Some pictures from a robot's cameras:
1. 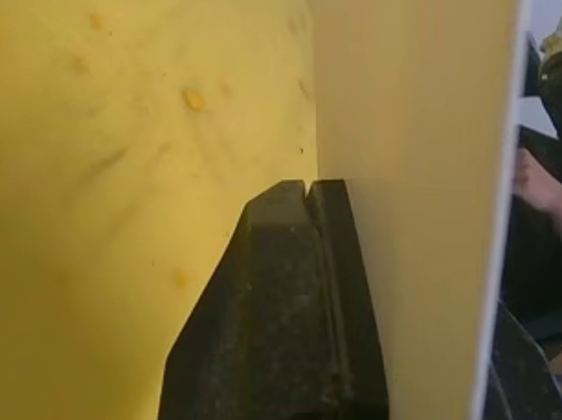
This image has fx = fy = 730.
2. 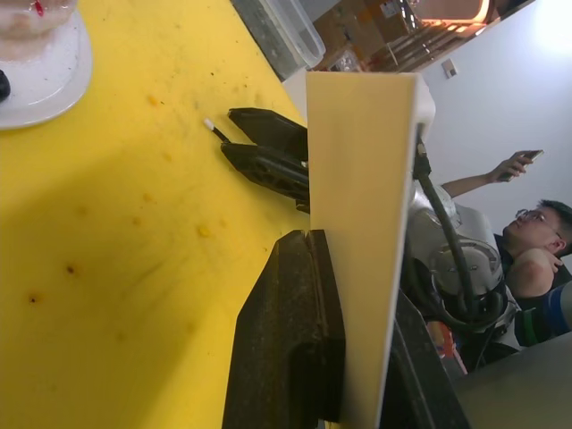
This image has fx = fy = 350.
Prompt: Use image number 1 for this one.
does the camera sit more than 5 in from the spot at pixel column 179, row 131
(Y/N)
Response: Y

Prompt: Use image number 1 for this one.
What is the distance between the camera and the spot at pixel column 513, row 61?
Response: Maybe 1.8 in.

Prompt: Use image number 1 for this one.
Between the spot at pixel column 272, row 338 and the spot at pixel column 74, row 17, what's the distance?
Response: My estimate is 4.7 in.

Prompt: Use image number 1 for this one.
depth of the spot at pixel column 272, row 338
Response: The depth is 2.5 in.

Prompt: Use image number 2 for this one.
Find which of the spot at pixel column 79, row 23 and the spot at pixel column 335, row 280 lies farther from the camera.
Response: The spot at pixel column 79, row 23 is the more distant one.

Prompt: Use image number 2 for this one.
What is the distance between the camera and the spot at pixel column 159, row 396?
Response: Around 4.9 in.

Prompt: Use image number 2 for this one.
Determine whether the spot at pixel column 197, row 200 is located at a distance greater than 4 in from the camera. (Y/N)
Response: Y

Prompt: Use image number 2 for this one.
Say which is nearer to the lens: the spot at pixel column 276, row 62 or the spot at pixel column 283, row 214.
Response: The spot at pixel column 283, row 214, it seems.

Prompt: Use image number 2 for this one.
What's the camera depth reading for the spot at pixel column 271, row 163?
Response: Roughly 9.1 in.

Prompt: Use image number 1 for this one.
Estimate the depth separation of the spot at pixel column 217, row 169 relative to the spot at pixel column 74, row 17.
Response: Something like 1.2 in.

